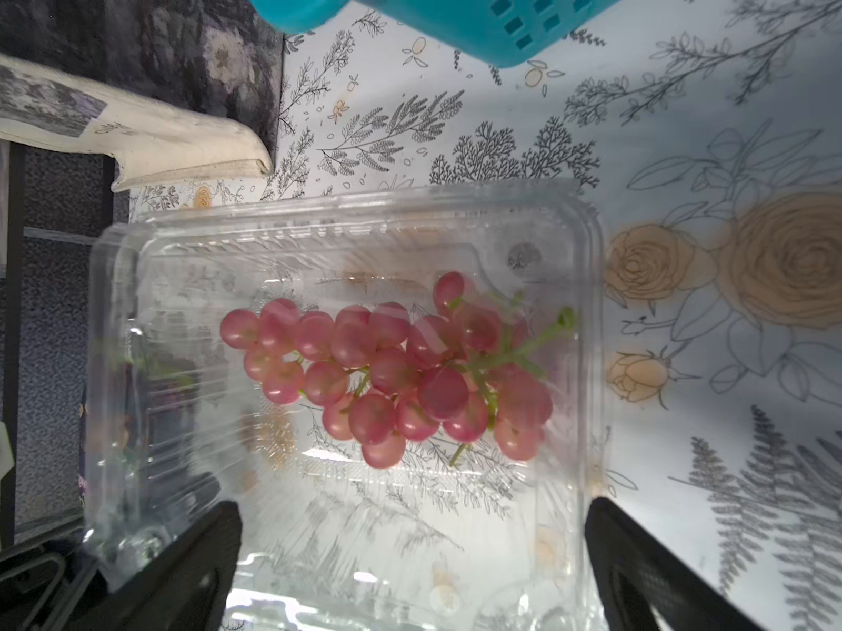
How far should I advance the hand so its fingertips are level with the container at column 430, row 544?
A: 5.5 centimeters
B: 3.6 centimeters
A
How far should I advance the hand so its fingertips are level with the teal basket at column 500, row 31?
A: 16.8 centimeters
B: 29.1 centimeters
C: 9.7 centimeters
D: 5.6 centimeters
C
How far sideways must you move the gripper to be aligned with the teal basket?
A: right by 3.2 centimeters
B: left by 3.2 centimeters
A
Would the tool's pointing direction hit within 5 centimeters of the container at column 430, row 544?
A: No
B: Yes
A
